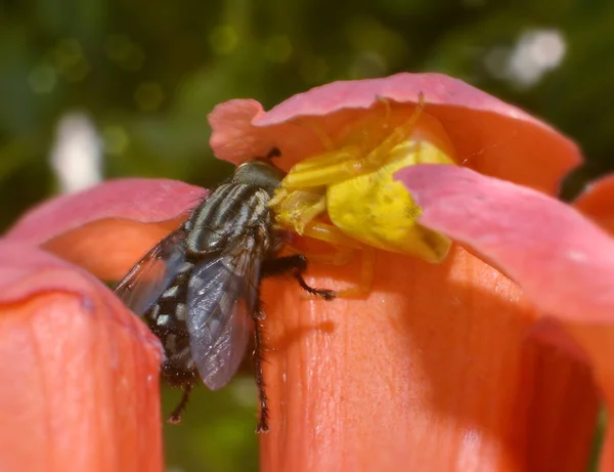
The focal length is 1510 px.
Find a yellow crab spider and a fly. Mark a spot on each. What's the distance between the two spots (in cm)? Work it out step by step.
Yellow crab spider: pixel (366, 188), depth: about 7.0 cm
Fly: pixel (215, 285), depth: about 7.7 cm
Difference in the image plane: about 0.9 cm
Depth difference = 7.7 - 7.0 = 0.7 cm
Distance = sqrt(difference in the image plane^2 + depth difference^2) = sqrt(0.9^2 + 0.7^2) = 1.1 cm
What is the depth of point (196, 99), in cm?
11.4
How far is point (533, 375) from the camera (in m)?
0.070
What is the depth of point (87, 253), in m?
0.080
